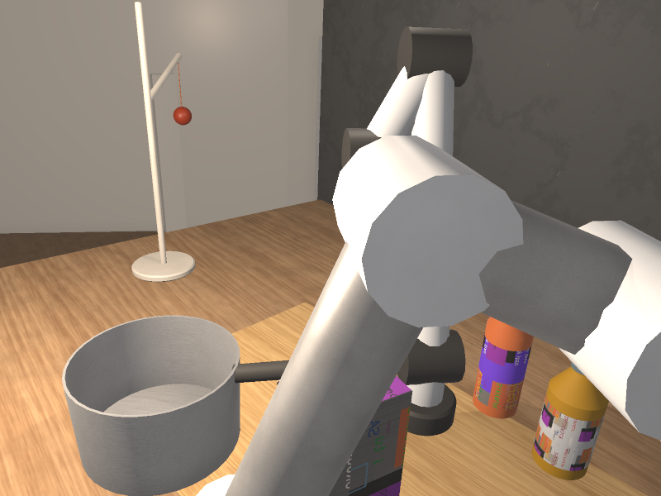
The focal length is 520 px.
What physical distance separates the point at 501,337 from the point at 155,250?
812 mm

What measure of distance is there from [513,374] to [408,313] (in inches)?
19.41

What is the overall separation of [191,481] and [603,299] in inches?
20.10

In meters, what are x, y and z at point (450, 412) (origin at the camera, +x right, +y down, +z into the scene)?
(0.157, 0.215, 0.676)

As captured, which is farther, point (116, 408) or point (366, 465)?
point (116, 408)

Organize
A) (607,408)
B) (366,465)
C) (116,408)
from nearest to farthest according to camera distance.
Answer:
(366,465), (116,408), (607,408)

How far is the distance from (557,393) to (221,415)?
38.7 centimetres

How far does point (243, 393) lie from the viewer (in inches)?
29.18

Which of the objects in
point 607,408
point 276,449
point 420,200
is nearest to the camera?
point 420,200

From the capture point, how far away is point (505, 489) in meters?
0.605

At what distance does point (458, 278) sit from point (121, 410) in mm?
595

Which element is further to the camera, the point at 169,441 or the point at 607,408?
the point at 607,408

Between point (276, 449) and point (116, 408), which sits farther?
point (116, 408)

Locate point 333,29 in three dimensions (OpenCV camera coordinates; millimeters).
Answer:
(8, -571, 1355)

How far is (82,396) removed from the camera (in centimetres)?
64.1

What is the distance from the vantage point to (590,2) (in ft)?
2.825

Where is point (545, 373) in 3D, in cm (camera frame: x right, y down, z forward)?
(33.8, 19.7, 81.6)

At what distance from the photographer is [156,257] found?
43.91 inches

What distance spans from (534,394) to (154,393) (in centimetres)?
55.0

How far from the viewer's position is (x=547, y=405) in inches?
24.26

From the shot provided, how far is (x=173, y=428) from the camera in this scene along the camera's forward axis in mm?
548

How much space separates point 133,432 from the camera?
0.537 metres

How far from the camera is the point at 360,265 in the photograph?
251mm
